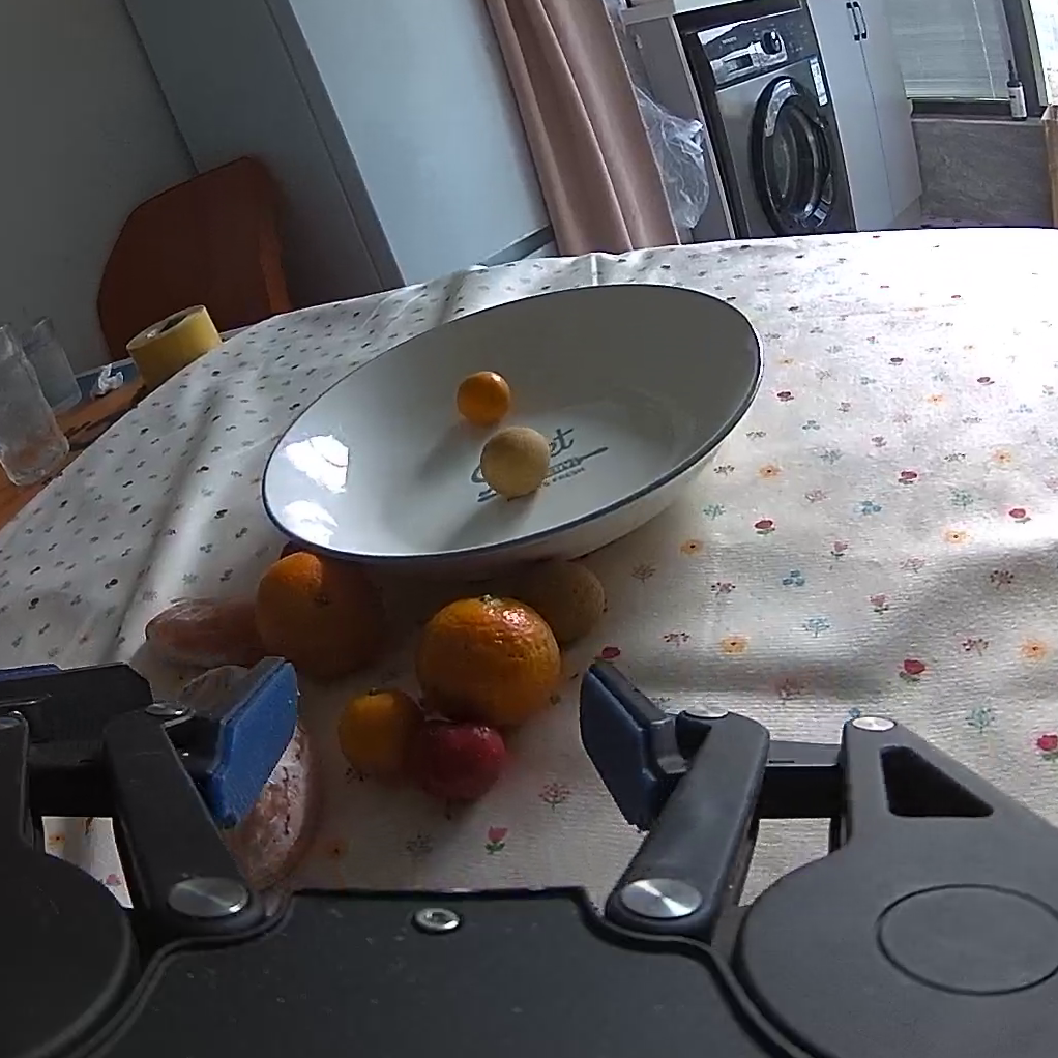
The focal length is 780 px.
Not the length, the width: how wide is the tan round fruit at (519, 453)? Measure in cm. Return JSON.
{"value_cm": 2.6}
Depth estimate for the tan round fruit at (519, 453), please. Measure in cm. Return JSON.
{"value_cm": 29.0}
Which is farther away in this picture, the white bowl at (634, 378) or the yellow tape roll at (185, 336)? Return JSON.
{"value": "yellow tape roll"}
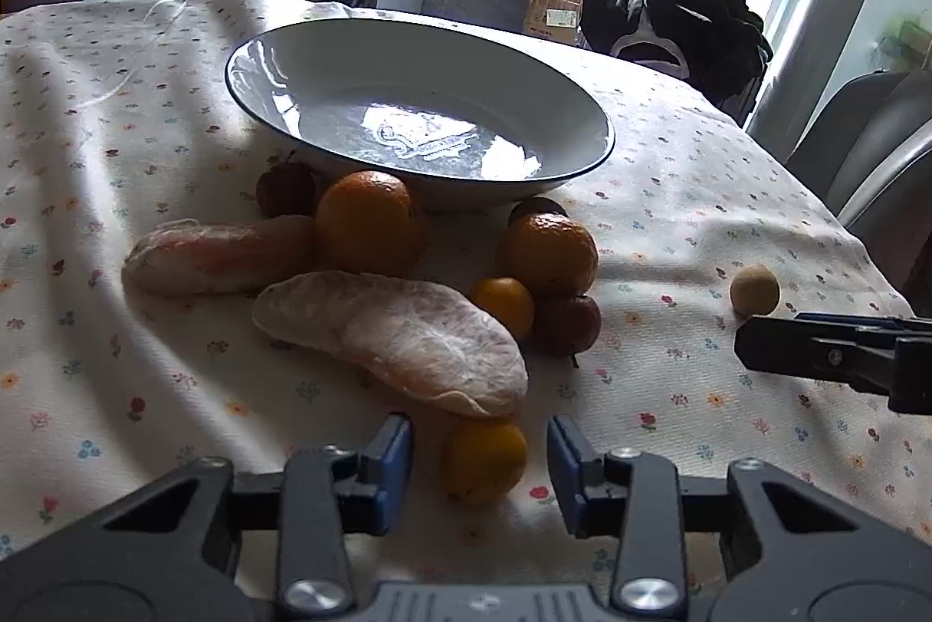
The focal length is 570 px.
Not the length, the width: how wide is the dark reddish fruit at (567, 322)? Measure in cm. Return JSON.
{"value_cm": 2.5}
Depth estimate for the dark reddish fruit at (567, 322), please. Measure in cm. Return JSON.
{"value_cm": 20.2}
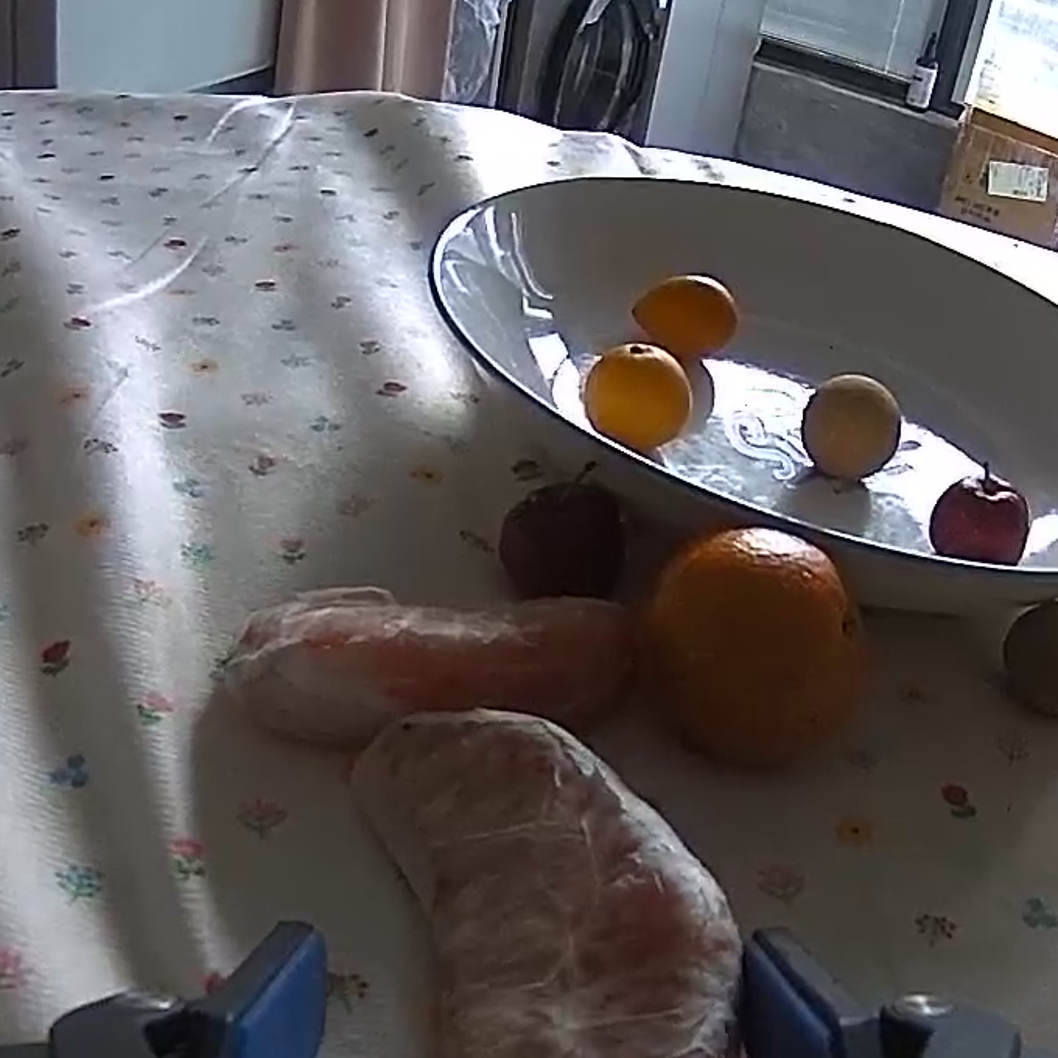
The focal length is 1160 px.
Not the length, the width: how wide is the orange at (753, 660)? Measure in cm. Return JSON.
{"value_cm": 3.7}
Depth estimate for the white plate at (537, 274), please. Measure in cm. Return JSON.
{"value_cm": 30.5}
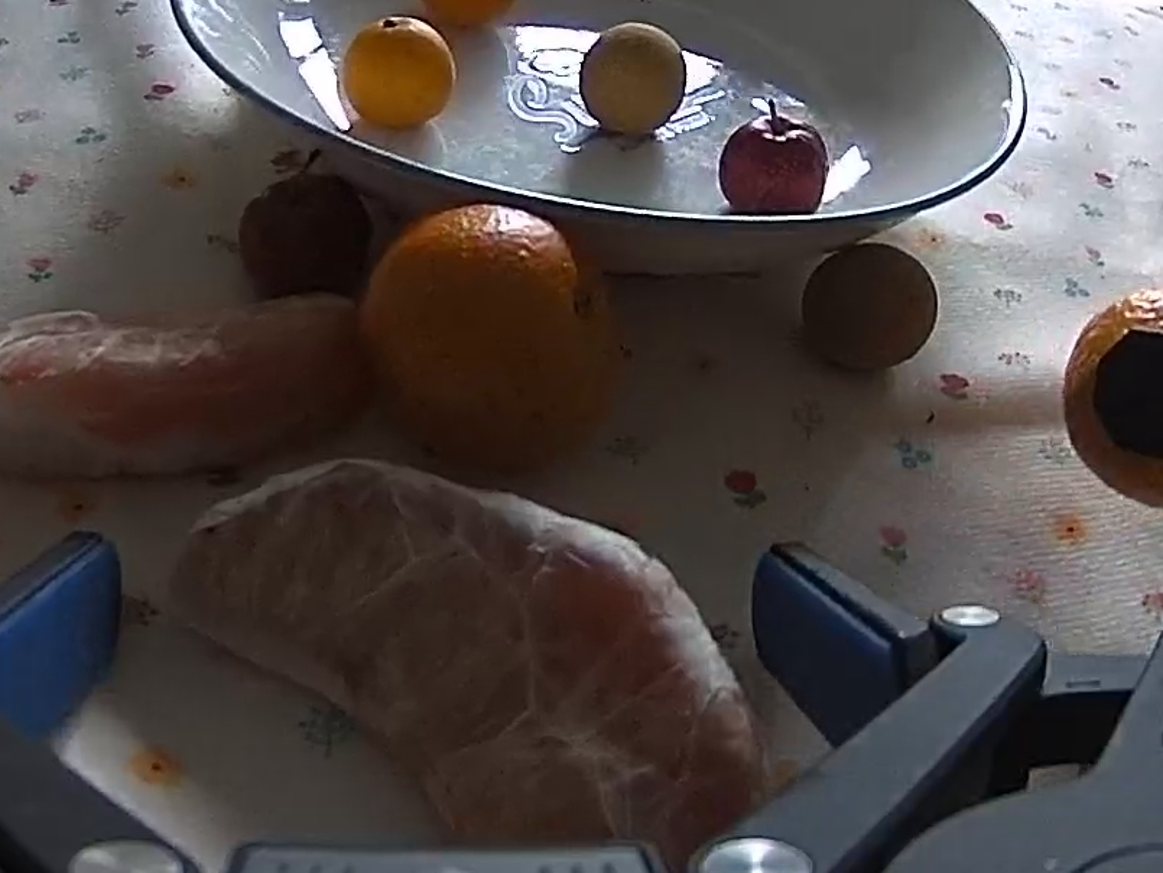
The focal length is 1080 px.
Not the length, the width: how wide is the small orange at (399, 75)? Measure in cm. Return JSON.
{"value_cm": 2.6}
Depth estimate for the small orange at (399, 75), please. Measure in cm. Return JSON.
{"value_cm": 23.5}
